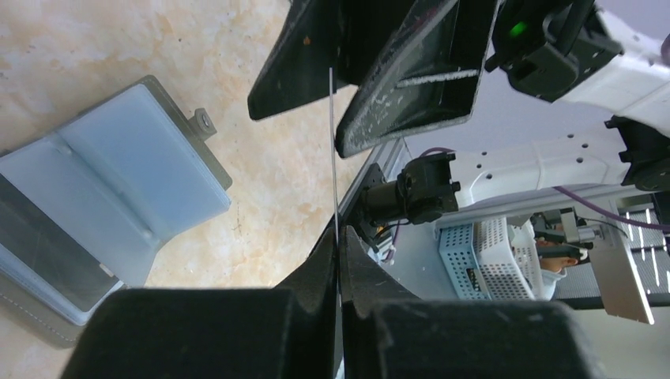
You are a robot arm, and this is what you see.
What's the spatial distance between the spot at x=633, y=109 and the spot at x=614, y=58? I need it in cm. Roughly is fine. Approx. 8 cm
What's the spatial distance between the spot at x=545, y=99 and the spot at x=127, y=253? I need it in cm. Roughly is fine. Approx. 33 cm
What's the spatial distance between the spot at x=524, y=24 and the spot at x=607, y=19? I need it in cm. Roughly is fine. Approx. 9 cm
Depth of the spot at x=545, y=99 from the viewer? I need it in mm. Approx. 267 mm
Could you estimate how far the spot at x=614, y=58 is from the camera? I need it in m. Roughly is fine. Approx. 0.25 m
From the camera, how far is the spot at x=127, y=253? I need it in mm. Approx. 223 mm
